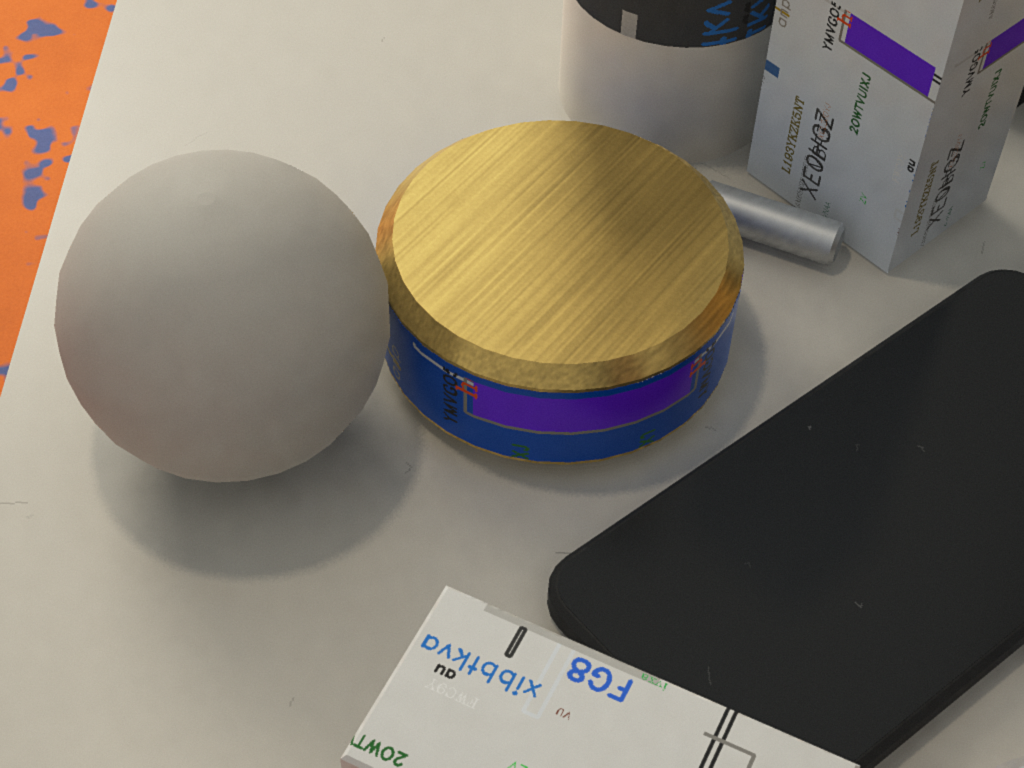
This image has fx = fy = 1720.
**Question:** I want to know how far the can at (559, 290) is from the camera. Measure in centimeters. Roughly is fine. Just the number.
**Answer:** 38

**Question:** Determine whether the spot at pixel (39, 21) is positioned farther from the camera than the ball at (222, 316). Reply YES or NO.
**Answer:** YES

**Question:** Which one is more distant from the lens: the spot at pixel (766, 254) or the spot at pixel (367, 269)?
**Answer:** spot at pixel (766, 254)

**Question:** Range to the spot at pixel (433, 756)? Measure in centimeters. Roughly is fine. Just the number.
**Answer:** 29

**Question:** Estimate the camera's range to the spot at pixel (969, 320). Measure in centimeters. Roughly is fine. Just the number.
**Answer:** 42

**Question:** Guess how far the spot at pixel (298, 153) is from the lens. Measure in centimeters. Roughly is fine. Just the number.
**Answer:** 46

